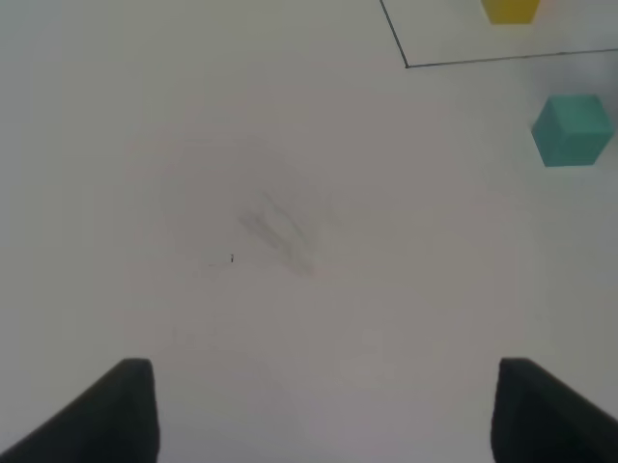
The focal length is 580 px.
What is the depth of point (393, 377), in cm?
36.5
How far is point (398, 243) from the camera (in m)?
0.42
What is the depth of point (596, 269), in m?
0.42
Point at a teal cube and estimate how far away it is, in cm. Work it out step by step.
Pixel: (574, 129)
Edge pixels: (571, 96), (574, 165)
Apparent size = sqrt((574 - 571)^2 + (165 - 96)^2) = 69 px
True size ≈ 5.4 cm
Distance from the camera = focal length * true size / apparent size = 580 * 5.4 / 69 = 45.4 cm
